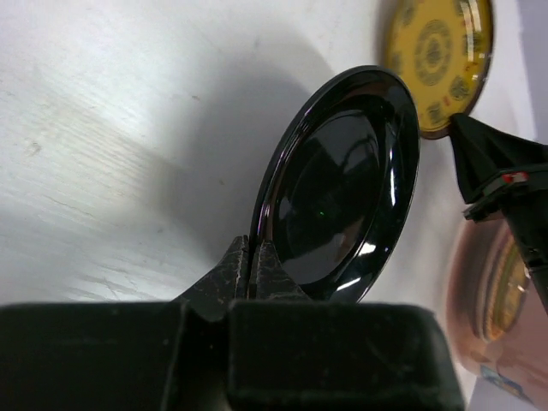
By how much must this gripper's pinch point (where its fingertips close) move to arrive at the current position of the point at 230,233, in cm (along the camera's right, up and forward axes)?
(-1.6, 0.2, 4.8)

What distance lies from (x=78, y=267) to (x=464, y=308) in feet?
1.636

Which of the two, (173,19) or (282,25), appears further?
(282,25)

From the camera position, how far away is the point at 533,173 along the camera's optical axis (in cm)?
27.2

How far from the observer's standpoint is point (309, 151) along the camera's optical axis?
179mm

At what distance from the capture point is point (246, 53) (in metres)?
0.184

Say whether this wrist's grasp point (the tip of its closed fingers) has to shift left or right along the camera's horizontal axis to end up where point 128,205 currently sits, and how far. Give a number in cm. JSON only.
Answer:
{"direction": "left", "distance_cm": 5.9}

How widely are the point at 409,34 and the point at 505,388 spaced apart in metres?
0.498

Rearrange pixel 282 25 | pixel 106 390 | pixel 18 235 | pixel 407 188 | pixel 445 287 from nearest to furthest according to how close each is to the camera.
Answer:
pixel 106 390, pixel 18 235, pixel 282 25, pixel 407 188, pixel 445 287

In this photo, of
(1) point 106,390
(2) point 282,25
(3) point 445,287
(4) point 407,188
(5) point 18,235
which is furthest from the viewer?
(3) point 445,287

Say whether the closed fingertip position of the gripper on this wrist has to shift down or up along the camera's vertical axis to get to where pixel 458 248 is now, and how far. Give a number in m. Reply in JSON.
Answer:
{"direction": "down", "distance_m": 0.039}

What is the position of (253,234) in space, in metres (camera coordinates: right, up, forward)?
(-0.006, -0.010, 0.136)

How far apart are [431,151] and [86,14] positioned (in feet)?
1.105

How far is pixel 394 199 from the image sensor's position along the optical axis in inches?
9.12

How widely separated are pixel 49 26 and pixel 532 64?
0.756 m

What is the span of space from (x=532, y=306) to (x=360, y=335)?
500 mm

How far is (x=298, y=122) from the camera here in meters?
0.135

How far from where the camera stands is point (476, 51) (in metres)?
0.326

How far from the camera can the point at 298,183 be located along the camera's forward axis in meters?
0.181

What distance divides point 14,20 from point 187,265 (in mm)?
125

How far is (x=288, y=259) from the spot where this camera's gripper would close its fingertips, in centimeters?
4.6

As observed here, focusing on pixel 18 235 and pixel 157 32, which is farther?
pixel 157 32

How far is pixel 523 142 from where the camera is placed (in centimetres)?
30.4

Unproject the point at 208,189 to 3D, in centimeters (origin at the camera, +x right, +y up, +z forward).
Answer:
(-3.2, 1.0, 18.3)

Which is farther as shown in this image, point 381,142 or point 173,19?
point 381,142

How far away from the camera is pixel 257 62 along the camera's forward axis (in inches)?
7.49

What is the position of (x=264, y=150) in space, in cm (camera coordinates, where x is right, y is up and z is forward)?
(-0.2, 3.5, 20.4)
